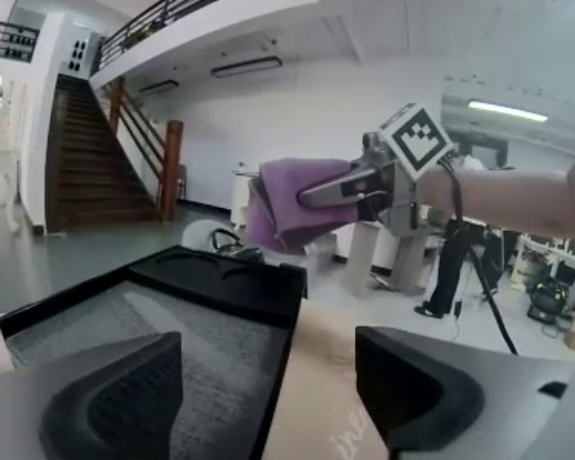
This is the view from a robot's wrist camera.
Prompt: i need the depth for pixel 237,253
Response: That's 0.80 m.

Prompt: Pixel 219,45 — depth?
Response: Around 2.57 m.

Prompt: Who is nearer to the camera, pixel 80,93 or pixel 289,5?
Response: It looks like pixel 289,5 is nearer.

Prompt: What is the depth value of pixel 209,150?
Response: 3.40 m, roughly.

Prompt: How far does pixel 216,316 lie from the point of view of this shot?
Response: The depth is 0.20 m.

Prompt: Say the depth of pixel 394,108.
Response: It's about 2.42 m away.

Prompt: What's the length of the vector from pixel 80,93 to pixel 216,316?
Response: Somewhere around 5.28 m.

